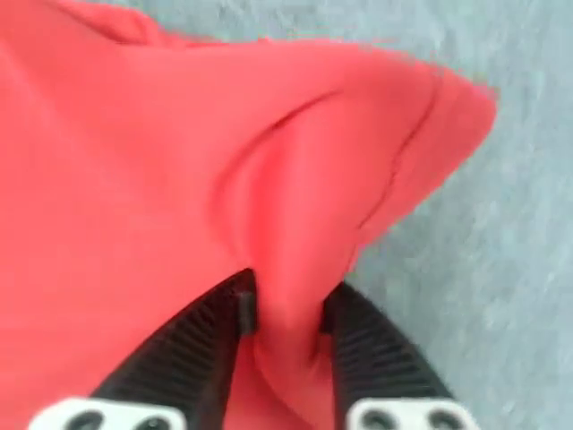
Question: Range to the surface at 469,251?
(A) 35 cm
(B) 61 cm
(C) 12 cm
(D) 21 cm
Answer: (D)

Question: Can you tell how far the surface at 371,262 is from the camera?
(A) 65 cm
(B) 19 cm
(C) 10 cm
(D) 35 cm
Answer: (B)

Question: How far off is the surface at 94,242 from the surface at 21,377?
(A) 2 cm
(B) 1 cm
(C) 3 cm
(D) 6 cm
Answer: (D)

